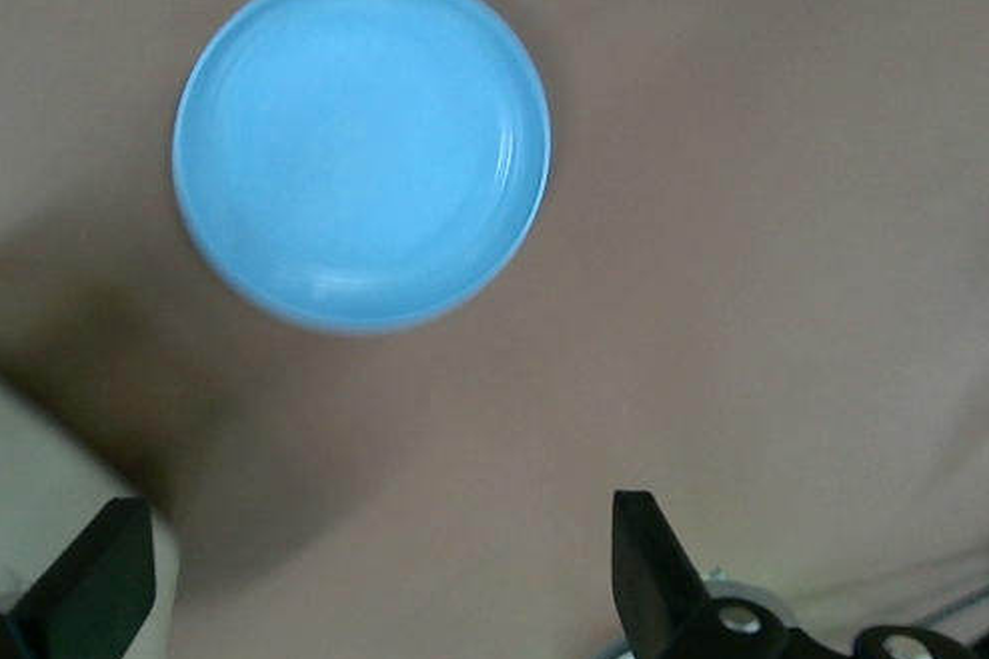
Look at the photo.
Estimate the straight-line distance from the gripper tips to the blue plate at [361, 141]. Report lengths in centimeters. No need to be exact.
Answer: 28
